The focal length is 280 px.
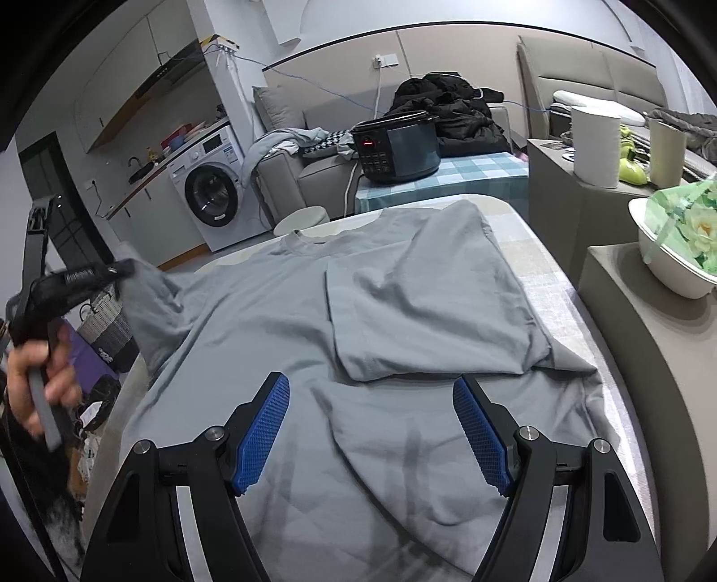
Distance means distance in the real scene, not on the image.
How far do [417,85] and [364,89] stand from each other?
0.469m

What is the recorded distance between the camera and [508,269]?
0.299 m

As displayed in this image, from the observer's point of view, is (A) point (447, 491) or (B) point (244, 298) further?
(B) point (244, 298)

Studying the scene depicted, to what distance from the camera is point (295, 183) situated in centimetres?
150.9

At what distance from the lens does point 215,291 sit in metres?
0.453

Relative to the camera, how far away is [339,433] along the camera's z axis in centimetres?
21.1

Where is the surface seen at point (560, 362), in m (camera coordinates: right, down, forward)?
(0.162, 0.044, 0.190)

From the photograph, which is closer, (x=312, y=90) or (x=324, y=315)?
(x=324, y=315)

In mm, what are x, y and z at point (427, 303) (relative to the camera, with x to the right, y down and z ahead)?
(63, -7, 297)

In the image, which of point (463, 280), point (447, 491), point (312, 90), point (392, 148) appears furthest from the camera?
point (312, 90)

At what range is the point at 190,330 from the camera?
37.5 centimetres

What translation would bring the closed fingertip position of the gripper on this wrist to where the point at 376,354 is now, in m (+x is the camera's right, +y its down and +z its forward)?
(0.006, 0.006, 0.134)

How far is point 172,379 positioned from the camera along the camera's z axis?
1.009ft

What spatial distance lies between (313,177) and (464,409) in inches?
65.03

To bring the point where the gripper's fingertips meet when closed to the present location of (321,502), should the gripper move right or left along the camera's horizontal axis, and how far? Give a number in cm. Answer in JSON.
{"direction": "left", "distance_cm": 3.9}

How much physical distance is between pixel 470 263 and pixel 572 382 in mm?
194

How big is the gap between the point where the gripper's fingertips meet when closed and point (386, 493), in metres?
0.103

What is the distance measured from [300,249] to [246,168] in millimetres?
1381

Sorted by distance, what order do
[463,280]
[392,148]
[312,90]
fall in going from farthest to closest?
[312,90] > [392,148] > [463,280]

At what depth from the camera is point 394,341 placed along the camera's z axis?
10.69 inches

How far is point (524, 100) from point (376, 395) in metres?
2.895

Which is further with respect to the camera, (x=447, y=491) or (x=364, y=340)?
(x=364, y=340)

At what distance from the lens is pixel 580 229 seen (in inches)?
14.89

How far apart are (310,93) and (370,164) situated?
5.353 ft

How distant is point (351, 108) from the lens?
5.929 ft

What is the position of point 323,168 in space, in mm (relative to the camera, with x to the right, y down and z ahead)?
(-270, -837, 1452)

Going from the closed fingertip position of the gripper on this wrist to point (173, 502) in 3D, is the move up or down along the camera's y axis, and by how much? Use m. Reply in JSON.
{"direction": "down", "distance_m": 0.025}
